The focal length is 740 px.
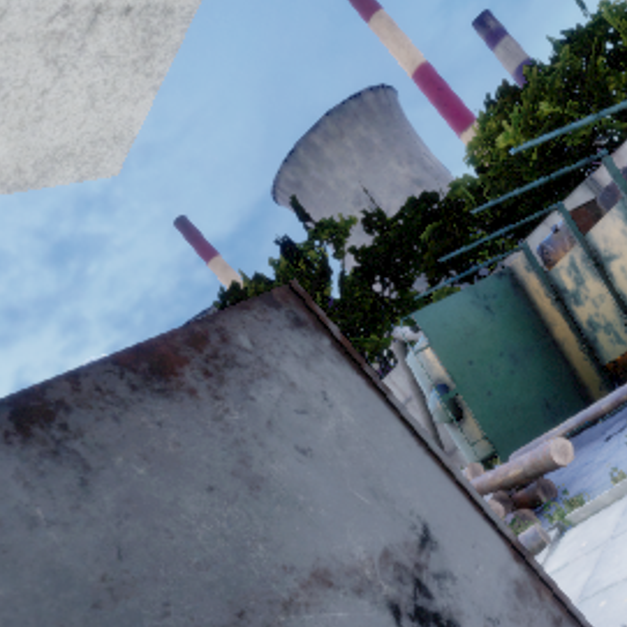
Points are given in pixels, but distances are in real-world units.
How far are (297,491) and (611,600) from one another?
4811 mm

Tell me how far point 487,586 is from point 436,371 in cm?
1353

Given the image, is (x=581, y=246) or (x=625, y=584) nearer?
(x=625, y=584)

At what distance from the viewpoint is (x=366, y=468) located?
48.5 inches

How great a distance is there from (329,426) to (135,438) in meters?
0.33

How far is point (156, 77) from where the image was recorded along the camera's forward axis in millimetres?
1901

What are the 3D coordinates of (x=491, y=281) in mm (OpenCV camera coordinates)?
(3504, -583, 14276)

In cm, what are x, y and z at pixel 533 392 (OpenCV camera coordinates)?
(419, 149, 1351)

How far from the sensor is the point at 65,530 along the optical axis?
3.03ft

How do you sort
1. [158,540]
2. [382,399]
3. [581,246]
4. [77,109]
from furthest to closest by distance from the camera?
[581,246]
[77,109]
[382,399]
[158,540]

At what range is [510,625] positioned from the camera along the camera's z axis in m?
1.16

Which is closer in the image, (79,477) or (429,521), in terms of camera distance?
(79,477)

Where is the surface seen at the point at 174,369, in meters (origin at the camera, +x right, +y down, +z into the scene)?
(-0.20, 0.09, 1.17)

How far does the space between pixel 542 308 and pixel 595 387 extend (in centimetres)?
184

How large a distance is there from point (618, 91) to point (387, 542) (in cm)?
1808

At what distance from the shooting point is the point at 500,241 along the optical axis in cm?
2711

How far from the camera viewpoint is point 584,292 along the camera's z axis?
497 inches

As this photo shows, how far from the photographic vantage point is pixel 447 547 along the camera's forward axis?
3.96 ft

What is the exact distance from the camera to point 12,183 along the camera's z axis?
73.6 inches

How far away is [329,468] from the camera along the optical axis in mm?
1191

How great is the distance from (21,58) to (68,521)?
0.99m

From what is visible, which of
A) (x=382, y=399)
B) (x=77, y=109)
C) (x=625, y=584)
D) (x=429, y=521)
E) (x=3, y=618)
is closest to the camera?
(x=3, y=618)

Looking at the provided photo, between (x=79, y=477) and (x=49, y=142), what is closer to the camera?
(x=79, y=477)
